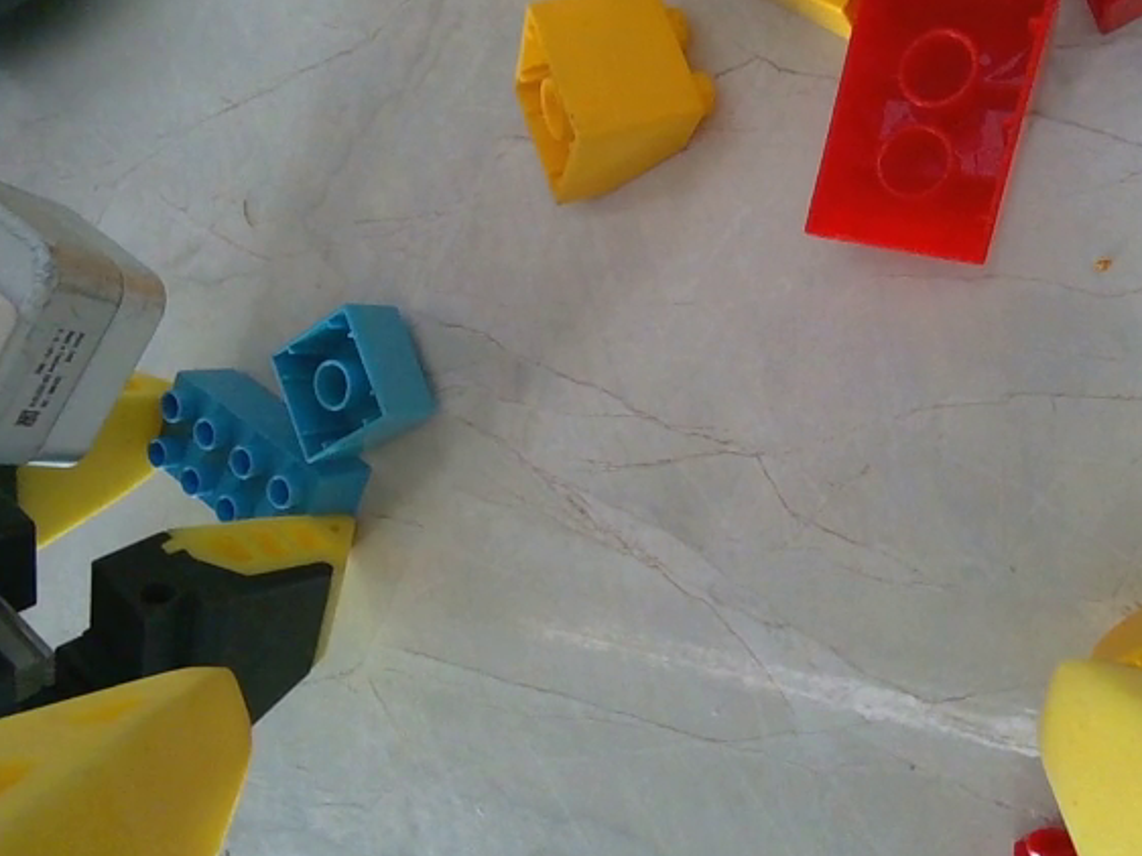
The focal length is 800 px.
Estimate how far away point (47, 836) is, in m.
0.064
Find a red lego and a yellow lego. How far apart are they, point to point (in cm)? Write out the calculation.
Red lego: at (933, 108), depth ≈ 13.8 cm
Yellow lego: at (608, 88), depth ≈ 16.1 cm
Difference across the image ≈ 5.8 cm
Depth difference = 16.1 - 13.8 = 2.3 cm
Straight-line distance = √(difference across the image² + depth difference²) = √(5.8² + 2.3²) = 6.2 cm
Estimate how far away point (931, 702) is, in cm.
16.5
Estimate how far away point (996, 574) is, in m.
0.157
